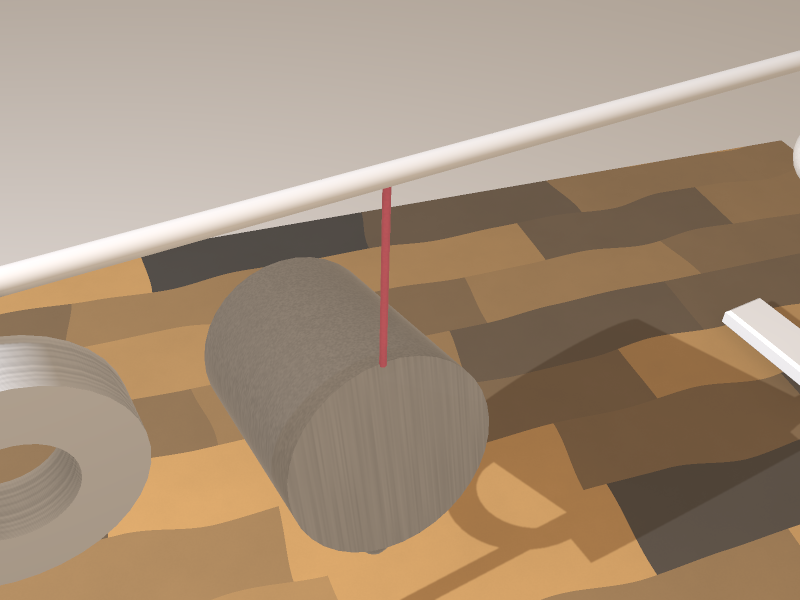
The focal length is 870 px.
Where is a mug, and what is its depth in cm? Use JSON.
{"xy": [344, 408], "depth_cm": 28.0}
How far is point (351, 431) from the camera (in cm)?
28.5
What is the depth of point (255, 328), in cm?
32.3
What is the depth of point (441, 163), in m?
0.237
